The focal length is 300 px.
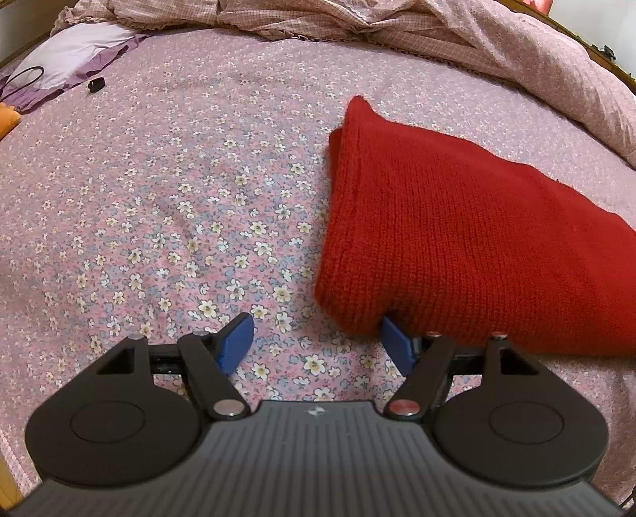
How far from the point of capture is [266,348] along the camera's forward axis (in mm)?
157

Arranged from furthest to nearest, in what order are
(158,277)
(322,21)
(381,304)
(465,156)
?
1. (322,21)
2. (465,156)
3. (158,277)
4. (381,304)

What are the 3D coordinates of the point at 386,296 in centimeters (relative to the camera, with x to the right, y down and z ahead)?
(3.5, 2.4, 14.8)

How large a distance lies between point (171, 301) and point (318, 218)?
0.376 ft

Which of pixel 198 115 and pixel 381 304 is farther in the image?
pixel 198 115

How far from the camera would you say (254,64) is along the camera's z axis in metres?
0.375

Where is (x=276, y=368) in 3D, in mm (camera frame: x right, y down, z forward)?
(-23, 65, 151)

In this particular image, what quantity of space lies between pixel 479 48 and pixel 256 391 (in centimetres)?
64.3

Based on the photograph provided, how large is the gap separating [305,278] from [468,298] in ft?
0.323

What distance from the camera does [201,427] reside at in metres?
0.052

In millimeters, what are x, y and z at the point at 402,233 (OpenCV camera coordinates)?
(49, -9, 166)

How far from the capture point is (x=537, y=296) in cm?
14.8

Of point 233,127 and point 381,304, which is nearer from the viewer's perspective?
point 381,304

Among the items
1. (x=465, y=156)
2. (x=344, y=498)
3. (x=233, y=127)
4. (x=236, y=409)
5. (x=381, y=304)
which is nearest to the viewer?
(x=344, y=498)

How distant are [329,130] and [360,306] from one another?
0.198 metres

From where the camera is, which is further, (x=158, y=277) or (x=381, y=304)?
(x=158, y=277)

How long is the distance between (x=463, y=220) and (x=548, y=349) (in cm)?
11.2

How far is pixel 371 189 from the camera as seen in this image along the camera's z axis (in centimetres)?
18.6

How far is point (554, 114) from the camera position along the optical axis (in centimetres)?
45.5

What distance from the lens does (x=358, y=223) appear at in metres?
0.167

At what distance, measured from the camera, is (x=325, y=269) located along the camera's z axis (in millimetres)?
150

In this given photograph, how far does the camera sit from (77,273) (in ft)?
0.538

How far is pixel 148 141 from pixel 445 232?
278 mm
